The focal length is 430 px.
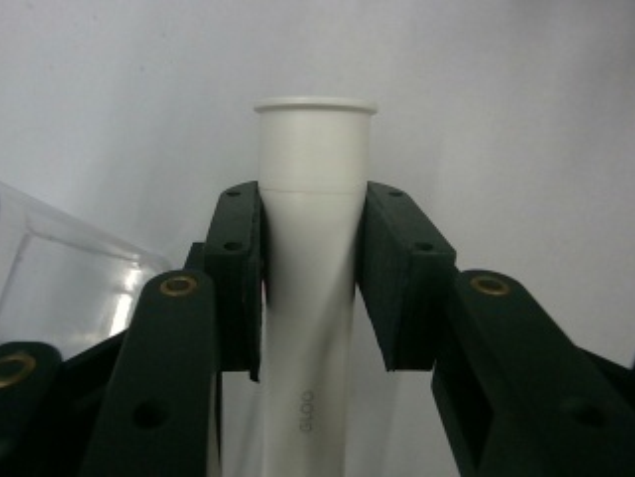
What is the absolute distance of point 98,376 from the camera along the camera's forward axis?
6.7cm

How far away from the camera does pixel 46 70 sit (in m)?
0.163

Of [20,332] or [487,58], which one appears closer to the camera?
[20,332]

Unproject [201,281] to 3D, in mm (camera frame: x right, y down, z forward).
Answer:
(-20, 7, 73)

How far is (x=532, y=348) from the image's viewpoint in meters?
0.063

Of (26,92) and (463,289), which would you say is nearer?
(463,289)

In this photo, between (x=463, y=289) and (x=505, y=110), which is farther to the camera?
(x=505, y=110)

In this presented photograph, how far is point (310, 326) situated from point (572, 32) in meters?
0.148

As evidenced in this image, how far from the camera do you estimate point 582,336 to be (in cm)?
14.3

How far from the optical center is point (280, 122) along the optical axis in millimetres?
92

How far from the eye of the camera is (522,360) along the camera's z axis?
6.1 cm

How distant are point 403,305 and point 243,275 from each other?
0.098 feet

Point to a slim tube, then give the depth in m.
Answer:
[312,289], 0.097 m

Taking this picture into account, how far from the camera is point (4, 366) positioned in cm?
5.7

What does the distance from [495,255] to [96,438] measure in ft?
0.434

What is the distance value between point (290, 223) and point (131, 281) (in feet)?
0.260

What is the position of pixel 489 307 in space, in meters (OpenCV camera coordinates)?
(0.028, 0.011, 0.072)

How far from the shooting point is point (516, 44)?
16.2cm
